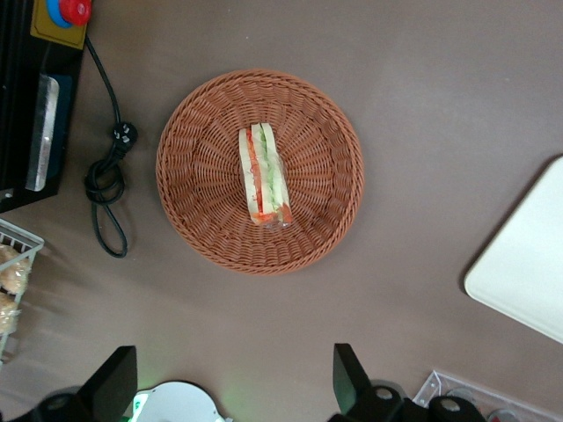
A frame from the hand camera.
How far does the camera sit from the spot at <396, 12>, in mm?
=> About 460 millimeters.
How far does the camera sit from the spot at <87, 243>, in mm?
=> About 588 millimeters.
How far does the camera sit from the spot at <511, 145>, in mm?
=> About 501 millimeters.
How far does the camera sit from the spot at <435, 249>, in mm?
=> About 556 millimeters.
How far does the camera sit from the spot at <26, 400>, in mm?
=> About 700 millimeters.
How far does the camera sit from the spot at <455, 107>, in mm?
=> About 490 millimeters.
